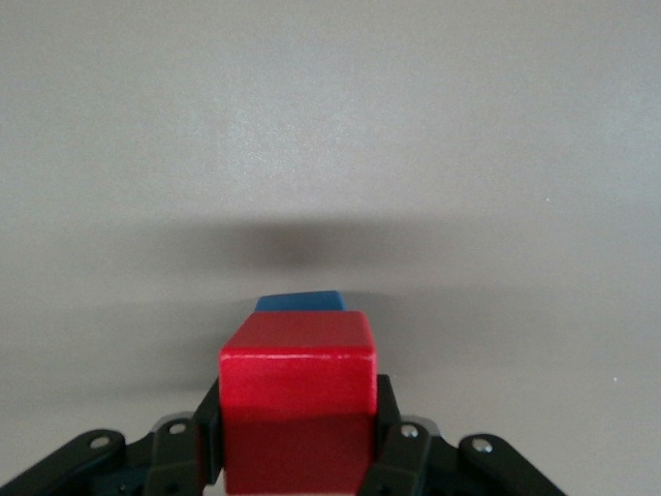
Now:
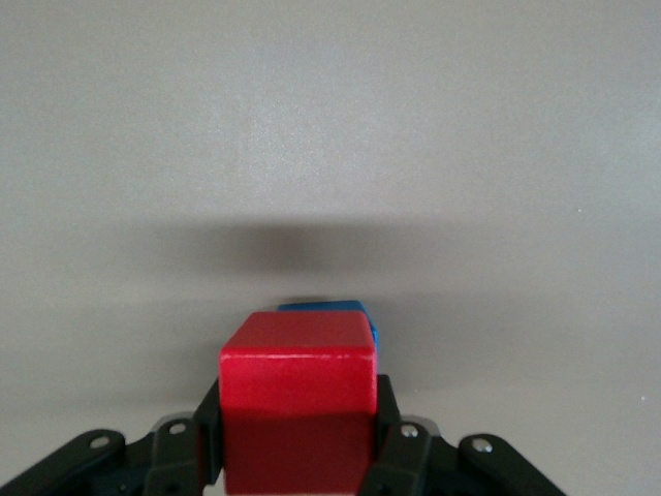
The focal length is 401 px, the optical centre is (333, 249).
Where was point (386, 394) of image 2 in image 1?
on the gripper
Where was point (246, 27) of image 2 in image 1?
[220, 33]
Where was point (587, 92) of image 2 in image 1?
[551, 85]
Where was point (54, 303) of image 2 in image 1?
[48, 299]
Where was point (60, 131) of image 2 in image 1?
[48, 137]
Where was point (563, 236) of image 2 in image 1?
[532, 224]
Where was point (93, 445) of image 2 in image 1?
on the gripper
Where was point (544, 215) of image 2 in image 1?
[514, 205]
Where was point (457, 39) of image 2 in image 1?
[423, 38]
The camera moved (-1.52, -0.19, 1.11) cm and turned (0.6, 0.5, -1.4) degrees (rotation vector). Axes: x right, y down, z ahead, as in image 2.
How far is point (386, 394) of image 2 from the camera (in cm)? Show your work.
Match in image 1: it moves with the camera, so can't triangulate
Depth ≈ 13.9 cm
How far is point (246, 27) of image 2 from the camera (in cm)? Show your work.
Match in image 1: (220, 33)
Lens distortion: small
Without the rotation = (220, 33) rotated by (-0.6, -0.5, 1.4) degrees = (222, 35)
Disparity in x = 222 − 246 = -24 px
Pixels from centre = 222 − 333 = -111 px
Depth = (focal length × move right − pixels from centre × move ahead) ÷ disparity = (401 × (-1.52) − (-111) × 1.11) ÷ (-24) = (-609.52 − (-123.21)) ÷ (-24) = -486.31 ÷ (-24) = 20.3 cm
